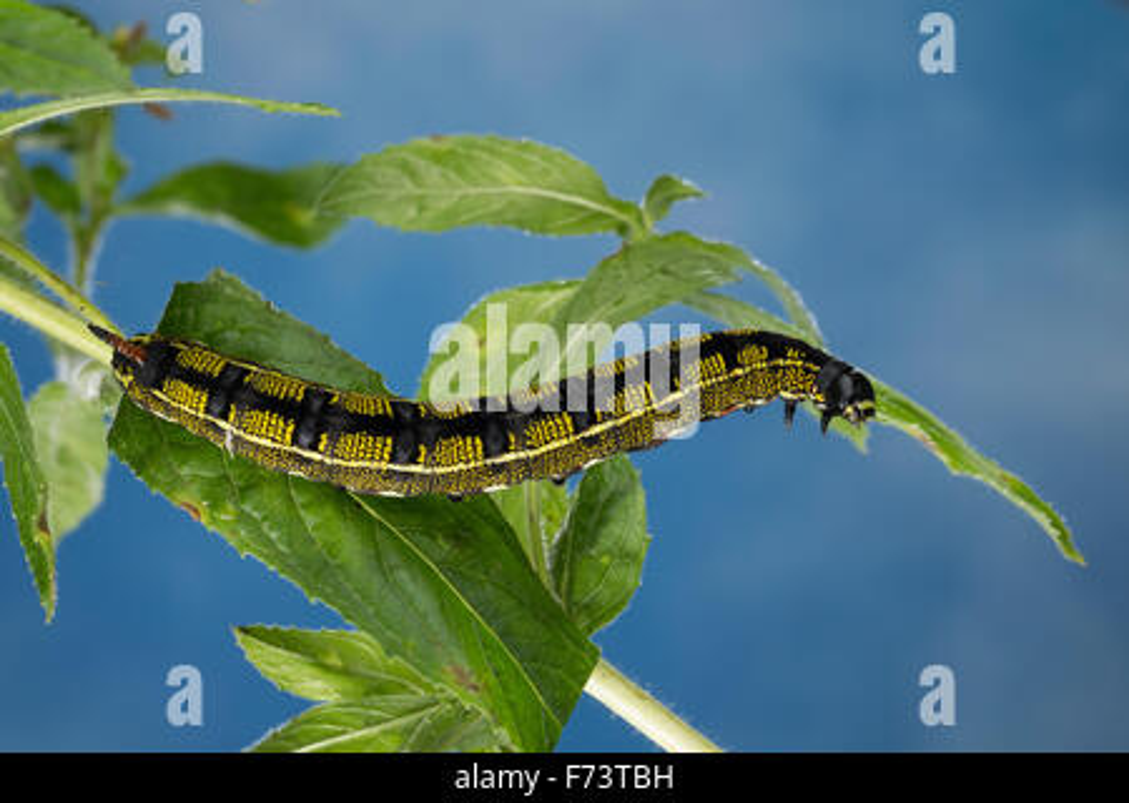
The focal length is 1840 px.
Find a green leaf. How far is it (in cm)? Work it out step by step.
Position in the image: (372, 543)
Edge pixels: (161, 327), (568, 713)
Span in the image = sqrt((568 - 161)**2 + (713 - 327)**2) = 561 px
True span ~ 5.3 cm
Depth = focal length * true span / span in the image = 1840 * 5.3 / 561 = 17.4 cm
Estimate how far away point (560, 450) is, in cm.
19.2
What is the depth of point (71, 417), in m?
0.251
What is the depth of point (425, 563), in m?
0.173
